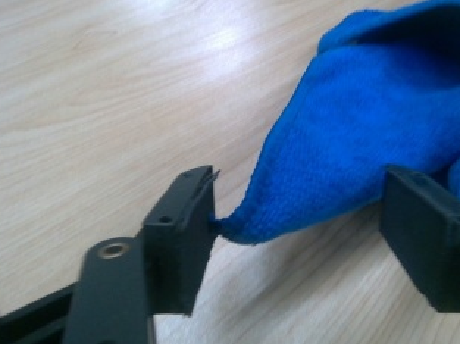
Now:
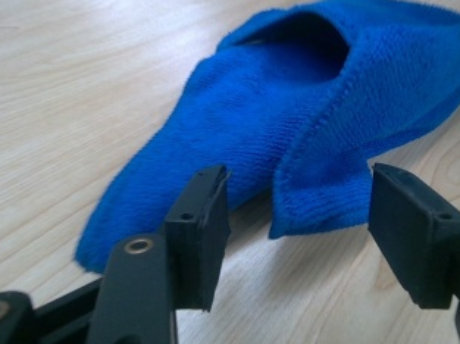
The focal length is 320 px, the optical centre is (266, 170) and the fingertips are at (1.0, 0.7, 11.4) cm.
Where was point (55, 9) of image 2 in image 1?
[146, 13]
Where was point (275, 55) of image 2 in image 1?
[388, 60]
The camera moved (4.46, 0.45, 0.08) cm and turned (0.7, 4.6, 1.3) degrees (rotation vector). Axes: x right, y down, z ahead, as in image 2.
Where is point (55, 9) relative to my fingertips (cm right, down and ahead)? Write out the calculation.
In image 1: (146, 13)
Lens distortion: small
With the camera's turn undone = (146, 13) rotated by (-0.7, -4.6, -1.3) degrees = (113, 16)
Shift in x = 113 − 55 = 58 px
Pixels from centre = 113 − 266 = -153 px
Depth = (focal length × move right − pixels from centre × move ahead) / shift = (320 × 4.46 − (-153) × 0.08) / 58 = (1427.2 − (-12.24)) / 58 = 1439.44 / 58 = 24.8 cm
Right of the camera ≈ -16.6 cm
Down from the camera ≈ -12.6 cm
Offset = (right, down, depth) − fingertips = (-16.6, -12.6, 24.8) − (1.0, 0.7, 11.4) = (-17.6, -13.3, 13.4) cm
Is that point where the fingertips would close? no
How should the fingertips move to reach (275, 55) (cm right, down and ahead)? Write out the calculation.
In image 1: (388, 60)
Lens distortion: small
With the camera's turn undone = (388, 60) rotated by (-0.7, -4.6, -1.3) degrees = (357, 65)
Shift in x = 357 − 275 = 82 px
Pixels from centre = 357 − 266 = 91 px
Depth = (focal length × move right − pixels from centre × move ahead) / shift = (320 × 4.46 − 91 × 0.08) / 82 = (1427.2 − 7.28) / 82 = 1419.92 / 82 = 17.3 cm
Right of the camera = (x − centre x) × depth / focal length = (275 − 266) × 17.3 / 320 = 0.5 cm
Down from the camera = (y − centre y) × depth / focal length = (55 − 170) × 17.3 / 320 = -6.2 cm
Offset = (right, down, depth) − fingertips = (0.5, -6.2, 17.3) − (1.0, 0.7, 11.4) = (-0.5, -6.9, 5.9) cm
Is that point where the fingertips would close? no
